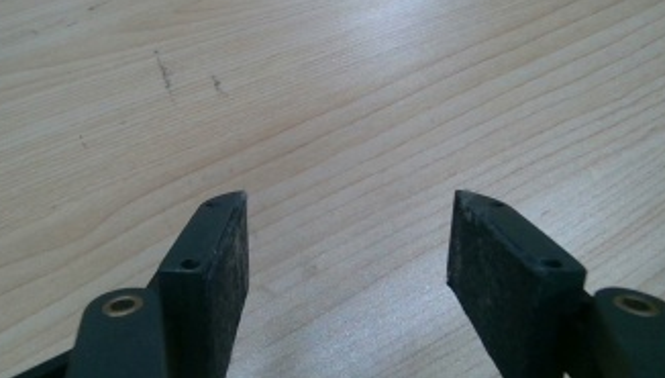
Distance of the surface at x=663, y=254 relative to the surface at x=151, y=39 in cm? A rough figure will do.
roughly 23 cm
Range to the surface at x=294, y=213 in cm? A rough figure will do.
roughly 16 cm
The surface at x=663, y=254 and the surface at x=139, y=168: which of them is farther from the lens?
the surface at x=139, y=168
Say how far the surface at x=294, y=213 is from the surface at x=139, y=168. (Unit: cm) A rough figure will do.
roughly 7 cm
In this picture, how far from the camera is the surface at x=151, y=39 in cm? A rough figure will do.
roughly 22 cm
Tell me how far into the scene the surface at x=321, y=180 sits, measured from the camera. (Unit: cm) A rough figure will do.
roughly 17 cm
